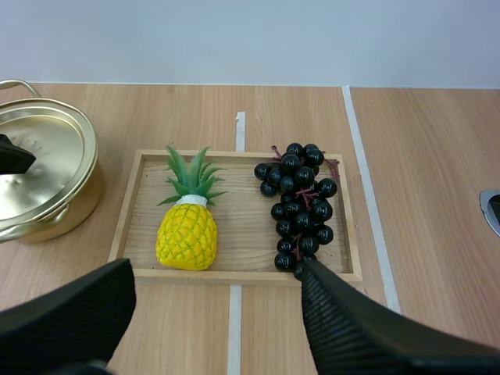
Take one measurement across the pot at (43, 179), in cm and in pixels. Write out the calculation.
Physical size ~ 16.1 cm
Edges: (51, 99), (51, 237)
Size in the image = 237 - 99 = 138 px
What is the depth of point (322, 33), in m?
0.400
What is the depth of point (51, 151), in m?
0.318
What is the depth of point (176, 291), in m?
0.319
